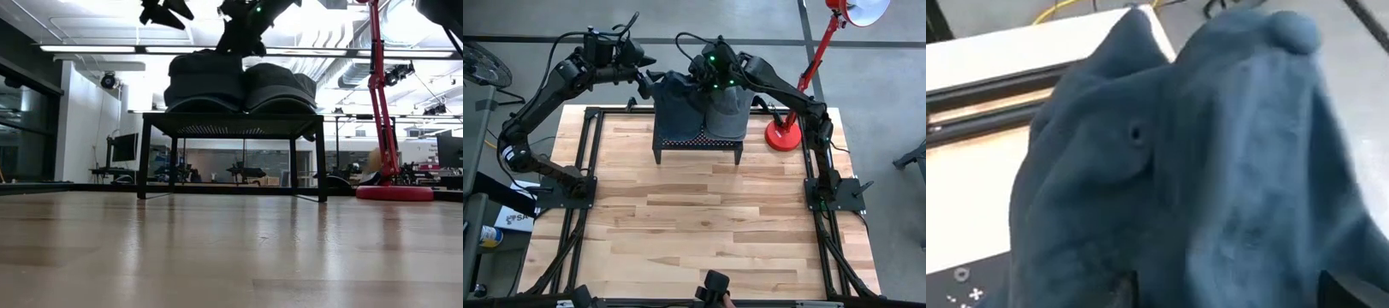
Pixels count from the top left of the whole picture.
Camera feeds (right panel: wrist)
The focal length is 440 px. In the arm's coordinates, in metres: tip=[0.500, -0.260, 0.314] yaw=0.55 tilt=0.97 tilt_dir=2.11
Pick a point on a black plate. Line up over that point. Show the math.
Black plate: pixel (961, 292)
Going straight down, the gripper lands at: (1235, 285)
Offset right in the picture ≈ -0.149 m
Offset up in the picture ≈ 0.065 m
Picture right, in the arm's axes = (cos(yaw), sin(yaw)) = (cos(0.55), sin(0.55)) = (0.853, 0.523)
Picture up, in the arm's axes = (-sin(yaw), cos(yaw)) = (-0.523, 0.853)
Move = offset right × picture right + offset up × picture up = -0.149 × (0.853, 0.523) + 0.065 × (-0.523, 0.853) = (-0.161, -0.022) m
New position = tip + move = (0.500, -0.260) + (-0.161, -0.022) = (0.339, -0.282) m
Distance to move = √((-0.161)² + (-0.022)²) = 0.162 m
Lined up before the move (within 0.02 m)? 0.162 ≥ 0.02, so no
